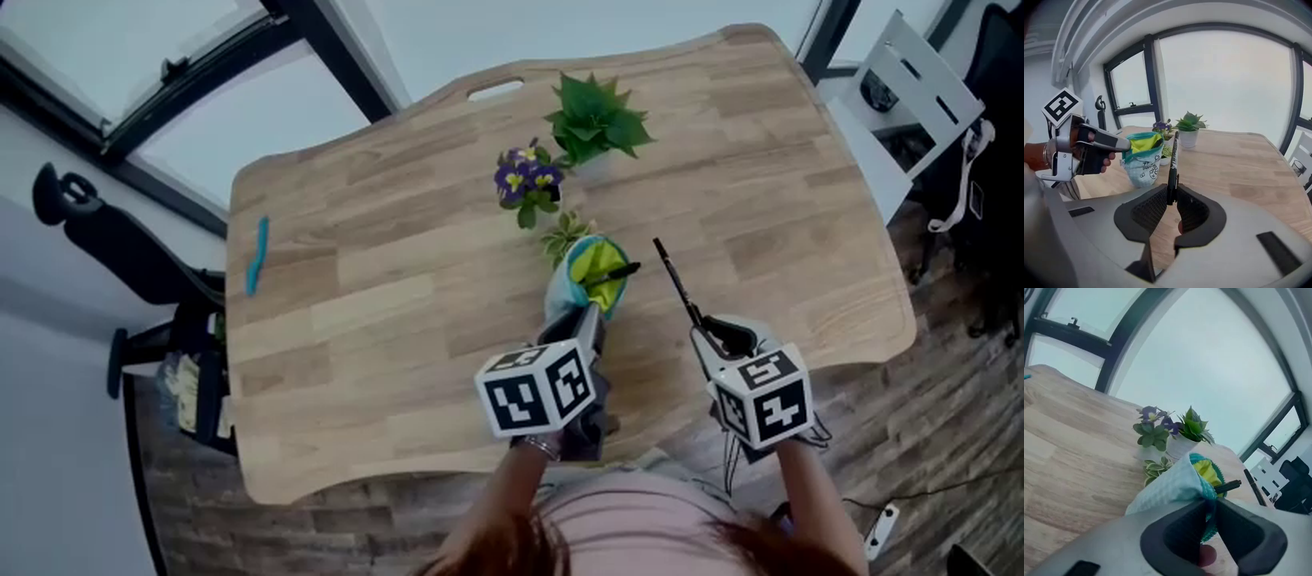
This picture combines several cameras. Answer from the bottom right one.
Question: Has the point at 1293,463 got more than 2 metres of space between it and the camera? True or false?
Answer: false

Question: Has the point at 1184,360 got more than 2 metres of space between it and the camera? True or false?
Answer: false

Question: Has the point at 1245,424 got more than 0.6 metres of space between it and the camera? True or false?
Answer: true

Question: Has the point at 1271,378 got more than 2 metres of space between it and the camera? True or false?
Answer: false

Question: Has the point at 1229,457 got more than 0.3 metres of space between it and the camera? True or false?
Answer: true

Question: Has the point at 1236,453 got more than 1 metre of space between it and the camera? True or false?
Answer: true

